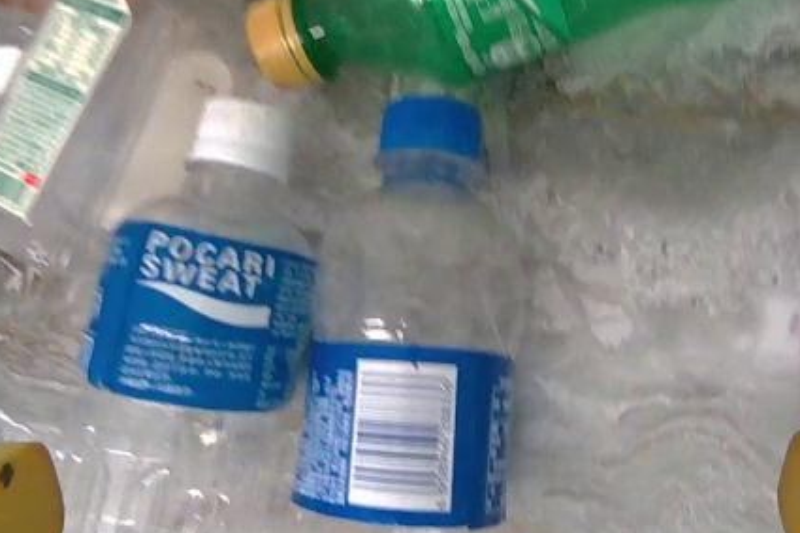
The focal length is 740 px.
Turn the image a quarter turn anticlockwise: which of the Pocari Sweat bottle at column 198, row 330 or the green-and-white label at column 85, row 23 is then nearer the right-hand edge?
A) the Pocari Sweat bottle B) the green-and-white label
A

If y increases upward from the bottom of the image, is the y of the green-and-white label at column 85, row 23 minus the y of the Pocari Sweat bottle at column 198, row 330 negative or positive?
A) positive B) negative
A

